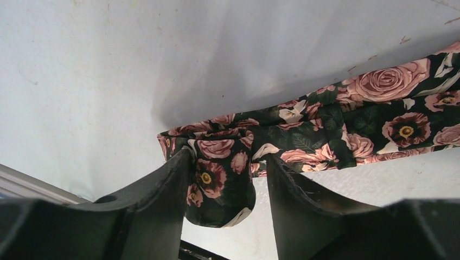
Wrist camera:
Q1. How much does the wrist need to advance for the fingertips to be even with the fabric at (382, 116) (cm)?
A1. about 0.8 cm

Q2. Left or right: where is the fabric at (382, 116) relative to the jaws?
A2. right

